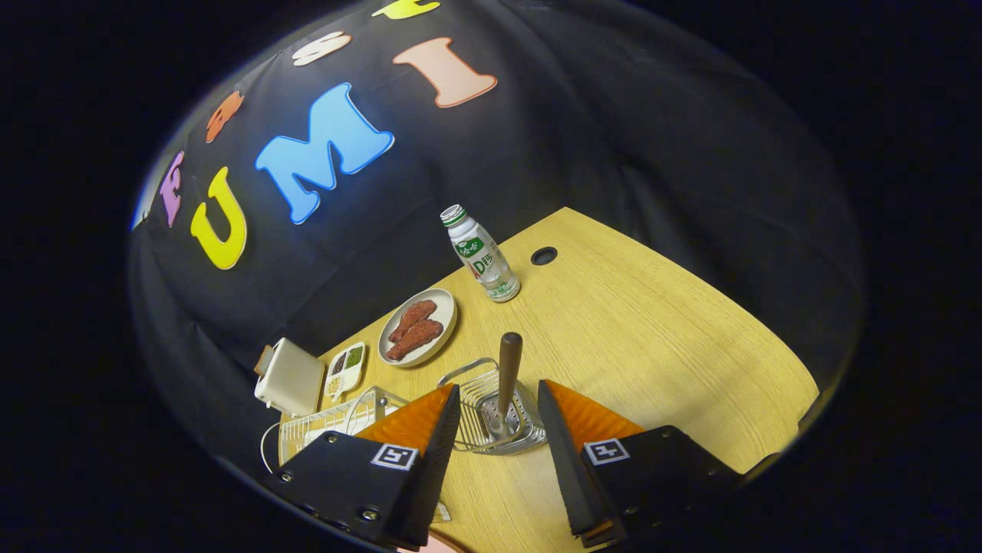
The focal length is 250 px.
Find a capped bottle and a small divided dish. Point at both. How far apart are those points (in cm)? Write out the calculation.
Capped bottle: at (483, 255), depth ≈ 37.1 cm
Small divided dish: at (345, 369), depth ≈ 50.0 cm
Offset across the image ≈ 44.9 cm
Depth offset = 50.0 − 37.1 = 12.9 cm
Straight-line distance = √(offset across the image² + depth offset²) = √(44.9² + 12.9²) = 46.7 cm
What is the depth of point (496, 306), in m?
0.439
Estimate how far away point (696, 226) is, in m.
0.432
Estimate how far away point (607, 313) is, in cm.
31.3
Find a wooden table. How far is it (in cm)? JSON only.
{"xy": [652, 346], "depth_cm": 24.5}
